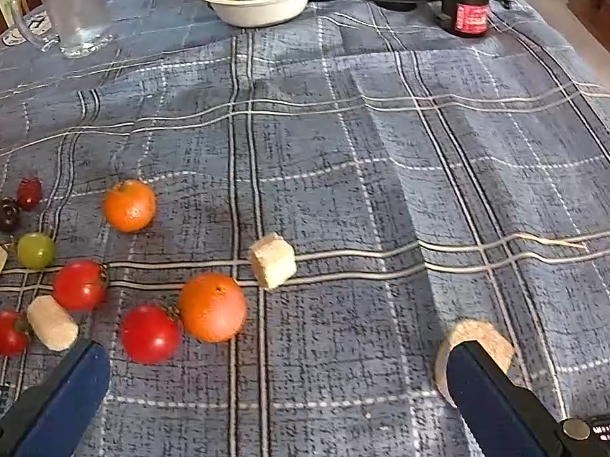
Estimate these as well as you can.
> If the wrist turned the camera toward the green tomato at (x=34, y=246), would it be turning right or left?
left
> If a marble started at the green tomato at (x=34, y=246) and rolled straight toward the right edge of the photo, would it cross the photo's centre line?
yes
